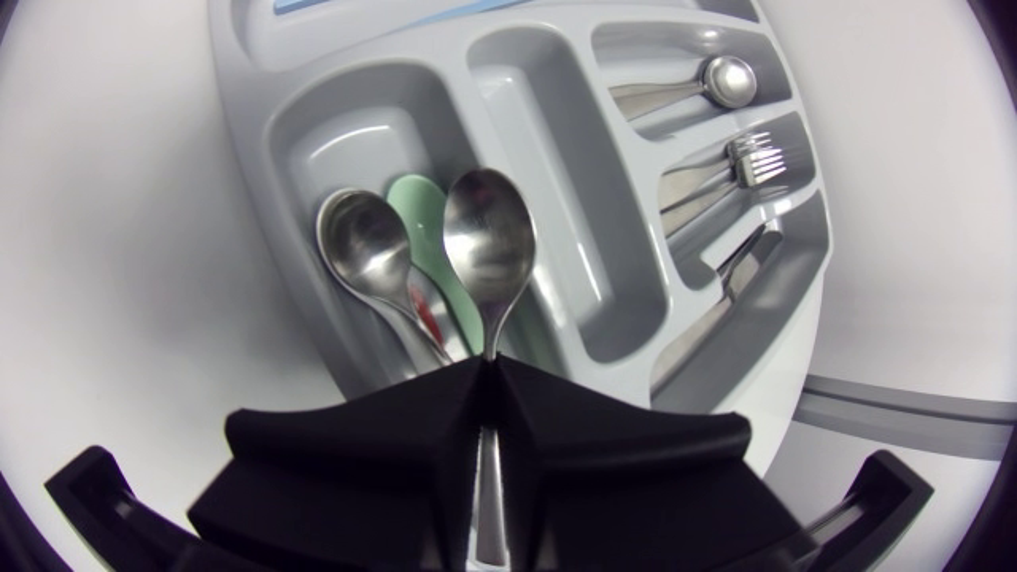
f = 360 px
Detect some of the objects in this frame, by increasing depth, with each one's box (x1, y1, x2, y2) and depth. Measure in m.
1. green plastic spoon: [386, 175, 483, 354], 0.124 m
2. gray cutlery tray: [210, 0, 829, 410], 0.135 m
3. silver metal fork: [658, 132, 787, 237], 0.191 m

